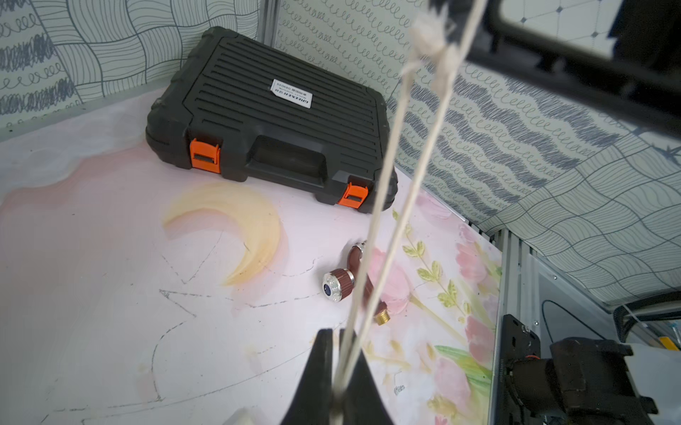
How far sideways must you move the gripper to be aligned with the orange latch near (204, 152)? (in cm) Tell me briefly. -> Looks like 18 centimeters to the left.
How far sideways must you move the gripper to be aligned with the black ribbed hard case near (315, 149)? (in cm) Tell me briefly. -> Looks like 3 centimeters to the left.
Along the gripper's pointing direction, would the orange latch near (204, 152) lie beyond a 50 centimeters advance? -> No.
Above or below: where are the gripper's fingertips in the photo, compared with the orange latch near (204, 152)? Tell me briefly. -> The gripper's fingertips appear below the orange latch near (204, 152) in the photo.
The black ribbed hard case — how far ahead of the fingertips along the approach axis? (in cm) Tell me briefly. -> 31 centimeters.
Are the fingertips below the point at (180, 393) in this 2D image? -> No.
